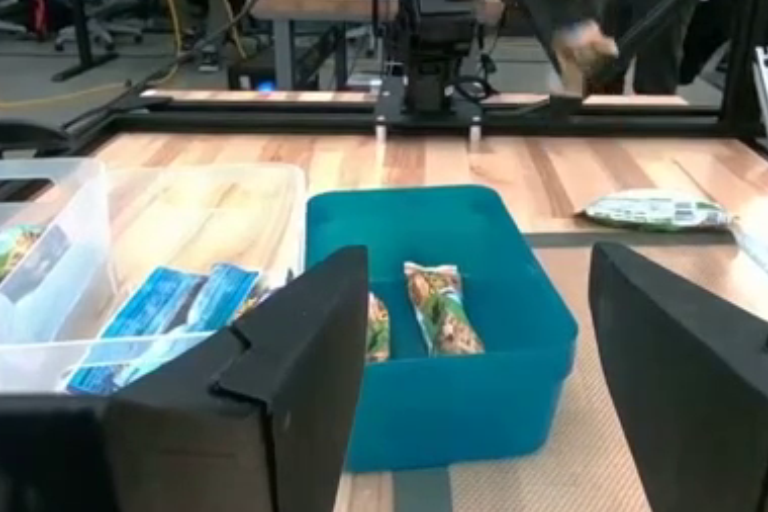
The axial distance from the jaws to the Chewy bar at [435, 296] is 25.1cm.
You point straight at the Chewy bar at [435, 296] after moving 0.5cm to the left and 15.7cm down.
